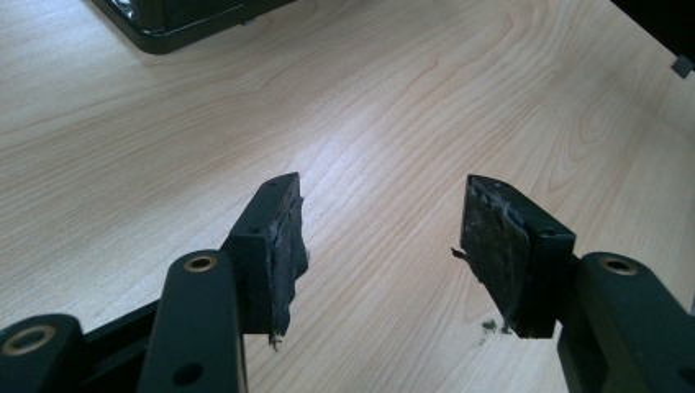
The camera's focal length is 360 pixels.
[request] Measure how much further back pixel x=449, y=195 is relative to pixel x=422, y=292. Report lengths in inches. Number only.
[reply] 1.4
[request] Measure how much further back pixel x=646, y=113 is relative to pixel x=579, y=293. Report lengths in inches. Number only.
[reply] 11.2
[request] Need depth of pixel x=207, y=208 from the camera. Report lengths in inches. Number only.
[reply] 6.9
[request] From this vantage point, how far off is pixel x=45, y=195 in inches? Number only.
[reply] 6.1
[request] Guess how far pixel x=45, y=174 is from the lens. Report lengths in inches. Number only.
[reply] 6.2
[request] How far is pixel x=45, y=174 from pixel x=45, y=195 in inches? Number only.
[reply] 0.4
